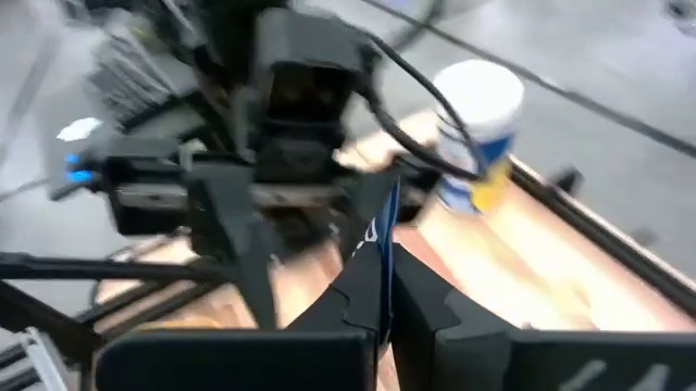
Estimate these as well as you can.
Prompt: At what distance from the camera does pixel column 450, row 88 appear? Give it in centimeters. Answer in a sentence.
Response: The z-distance from the camera to pixel column 450, row 88 is 46.3 cm.

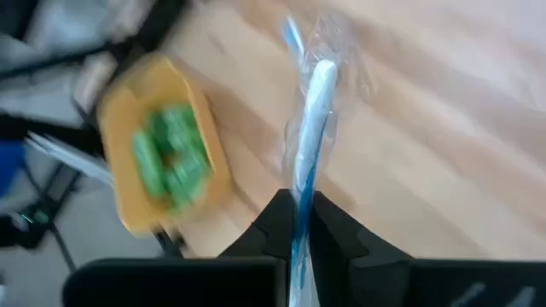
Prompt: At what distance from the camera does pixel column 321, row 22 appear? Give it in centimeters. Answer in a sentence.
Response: The z-distance from the camera to pixel column 321, row 22 is 34.7 cm.

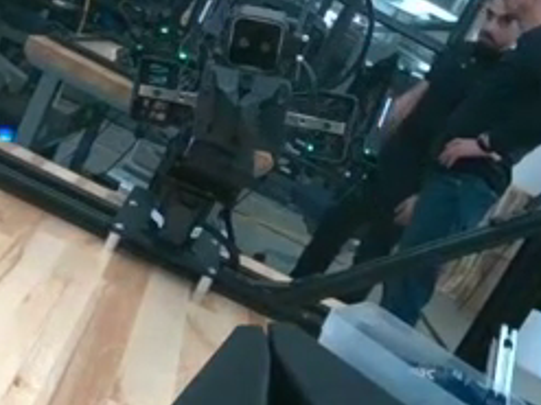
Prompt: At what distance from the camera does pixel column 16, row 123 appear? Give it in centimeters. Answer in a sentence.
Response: The z-distance from the camera to pixel column 16, row 123 is 262.6 cm.

